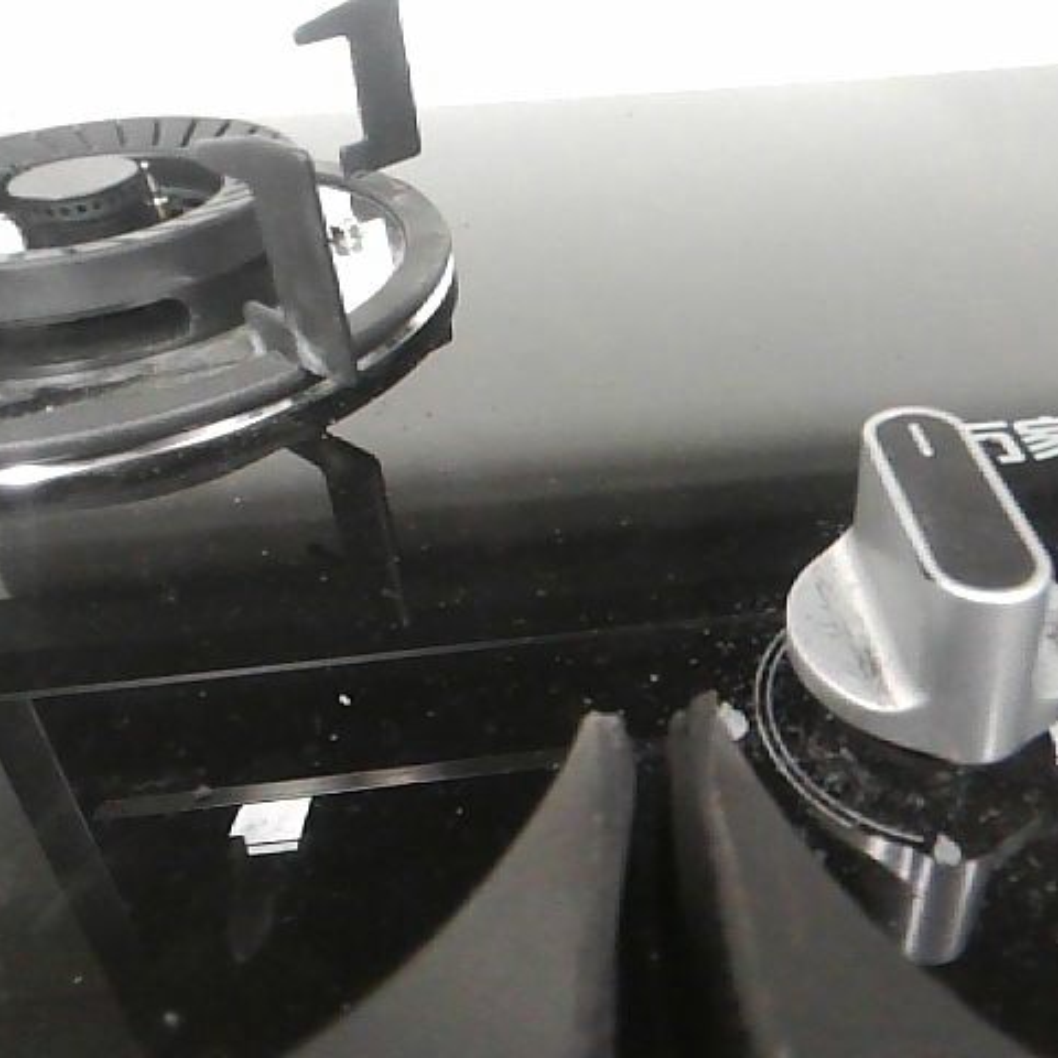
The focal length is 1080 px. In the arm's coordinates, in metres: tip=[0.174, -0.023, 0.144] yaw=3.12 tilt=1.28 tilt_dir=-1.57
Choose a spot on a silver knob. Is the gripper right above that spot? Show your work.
Silver knob: at (942, 591)
Going straight down, the gripper lands at: (651, 979)
Error right in the image ≈ 0.034 m
Error up in the image ≈ 0.024 m
Image right, in the arm's axes = (cos(yaw), sin(yaw)) = (cos(3.12), sin(3.12)) = (-1.000, 0.022)
Image up, in the arm's axes = (-sin(yaw), cos(yaw)) = (-0.022, -1.000)
Move = error right × image right + error up × image up = 0.034 × (-1.000, 0.022) + 0.024 × (-0.022, -1.000) = (-0.035, -0.023) m
Target = tip + move = (0.174, -0.023) + (-0.035, -0.023) = (0.139, -0.046) m
Distance to move = √((-0.035)² + (-0.023)²) = 0.042 m
Lined up (within 0.02 m)? 0.042 ≥ 0.02, so no
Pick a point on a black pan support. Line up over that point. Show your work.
Black pan support: at (146, 265)
Going straight down, the gripper lands at: (651, 979)
Error right in the image ≈ -0.127 m
Error up in the image ≈ 0.179 m
Image right, in the arm's axes = (cos(yaw), sin(yaw)) = (cos(3.12), sin(3.12)) = (-1.000, 0.022)
Image up, in the arm's axes = (-sin(yaw), cos(yaw)) = (-0.022, -1.000)
Move = error right × image right + error up × image up = -0.127 × (-1.000, 0.022) + 0.179 × (-0.022, -1.000) = (0.123, -0.182) m
Target = tip + move = (0.174, -0.023) + (0.123, -0.182) = (0.297, -0.205) m
Distance to move = √(0.123² + (-0.182)²) = 0.220 m
Lined up before moving (within 0.02 m)? 0.220 ≥ 0.02, so no
